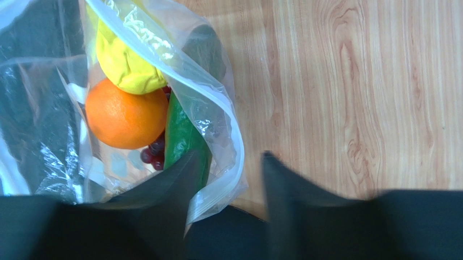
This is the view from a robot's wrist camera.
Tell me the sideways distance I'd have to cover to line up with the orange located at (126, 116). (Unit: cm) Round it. The side-to-side move that centers the gripper on the orange located at (126, 116) is 9 cm to the left.
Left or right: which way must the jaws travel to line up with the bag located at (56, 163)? Measured against the claw, the bag located at (56, 163) lies left.
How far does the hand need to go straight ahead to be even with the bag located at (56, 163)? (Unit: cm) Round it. The forward offset of the bag located at (56, 163) from the gripper's fingertips along the gripper's axis is 10 cm.
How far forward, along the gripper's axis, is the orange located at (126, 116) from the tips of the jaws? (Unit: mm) The forward distance from the fingertips along the tool axis to the orange located at (126, 116) is 54 mm.
